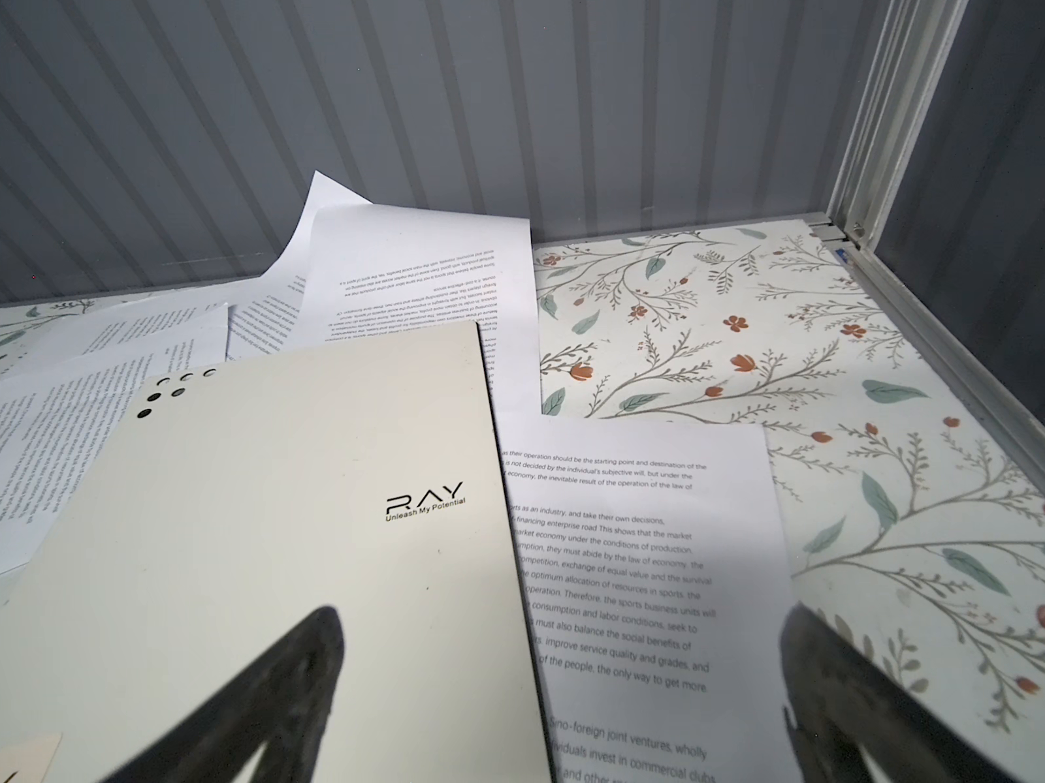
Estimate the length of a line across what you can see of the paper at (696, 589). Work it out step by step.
Actual size ≈ 11.3 cm
Opposite edges: (530, 617), (787, 575)
Apparent size = sqrt((787 - 530)^2 + (617 - 575)^2) = 260 px
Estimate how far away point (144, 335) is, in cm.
38.0
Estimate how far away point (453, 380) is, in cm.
30.2
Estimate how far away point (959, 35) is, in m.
0.32
